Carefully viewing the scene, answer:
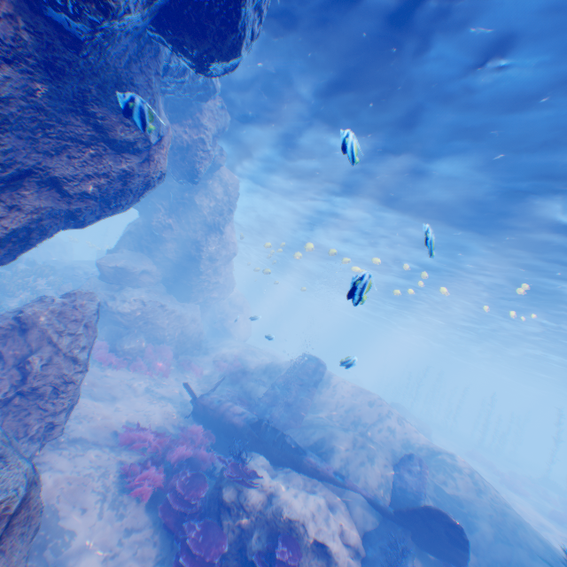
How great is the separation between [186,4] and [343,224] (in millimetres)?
15948

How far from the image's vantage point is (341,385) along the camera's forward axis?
682 inches

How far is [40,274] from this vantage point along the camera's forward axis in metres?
18.6

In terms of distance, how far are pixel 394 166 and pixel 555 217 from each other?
6.28 metres

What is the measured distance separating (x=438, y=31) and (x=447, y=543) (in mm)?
13264

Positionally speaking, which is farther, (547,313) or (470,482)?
(547,313)

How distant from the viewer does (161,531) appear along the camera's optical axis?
24.4ft

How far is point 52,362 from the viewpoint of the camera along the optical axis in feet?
23.8

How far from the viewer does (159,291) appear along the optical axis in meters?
18.5

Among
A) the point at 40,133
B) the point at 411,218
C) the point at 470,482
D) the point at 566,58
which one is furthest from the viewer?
the point at 411,218

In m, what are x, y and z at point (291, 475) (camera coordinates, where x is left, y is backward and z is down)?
(-0.26, -8.86, 5.99)

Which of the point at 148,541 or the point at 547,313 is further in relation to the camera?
the point at 547,313

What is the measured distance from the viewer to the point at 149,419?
1162cm

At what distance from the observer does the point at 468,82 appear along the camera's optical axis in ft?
24.7

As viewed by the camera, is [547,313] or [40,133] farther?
[547,313]

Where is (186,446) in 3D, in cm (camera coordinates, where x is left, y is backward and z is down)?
(334, -975, 562)

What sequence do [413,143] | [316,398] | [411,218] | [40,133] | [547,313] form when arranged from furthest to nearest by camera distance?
[547,313], [316,398], [411,218], [413,143], [40,133]

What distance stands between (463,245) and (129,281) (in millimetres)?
19529

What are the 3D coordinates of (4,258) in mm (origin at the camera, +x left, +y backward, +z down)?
(5824, -5926, -528)

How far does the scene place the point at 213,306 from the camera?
2850cm

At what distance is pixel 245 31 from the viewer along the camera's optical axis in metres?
4.91

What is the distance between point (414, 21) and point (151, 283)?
1806 centimetres

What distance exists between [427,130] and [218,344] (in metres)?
21.3
